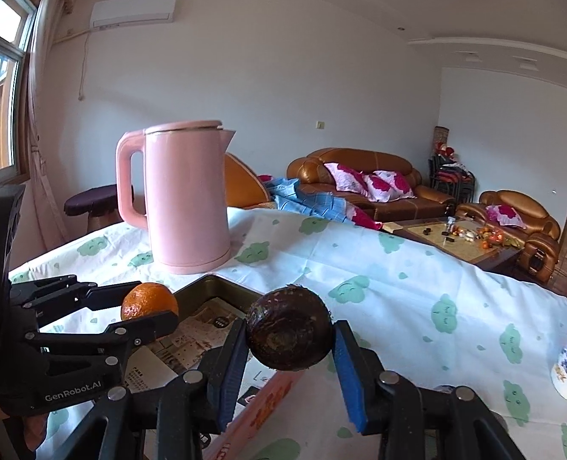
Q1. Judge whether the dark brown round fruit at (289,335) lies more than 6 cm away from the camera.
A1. Yep.

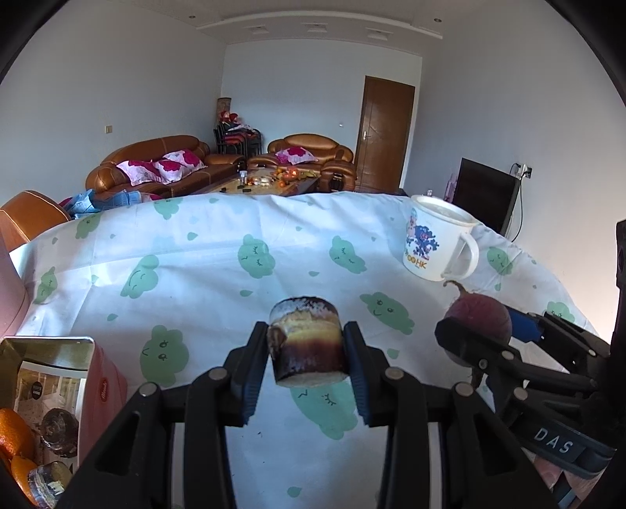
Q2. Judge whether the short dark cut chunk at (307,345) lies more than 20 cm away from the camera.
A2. Nope.

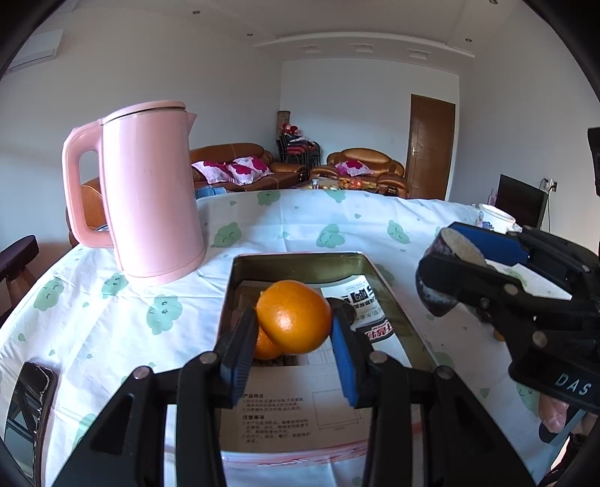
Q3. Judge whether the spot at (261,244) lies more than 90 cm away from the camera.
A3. Nope.

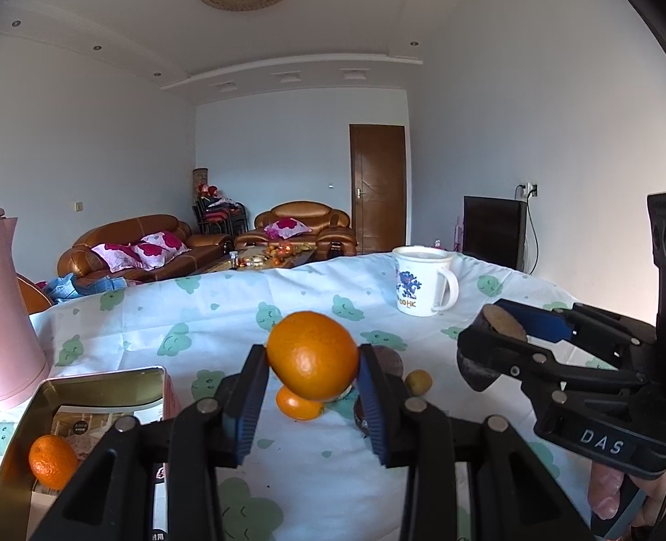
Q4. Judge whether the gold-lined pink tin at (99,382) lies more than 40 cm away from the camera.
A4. Nope.

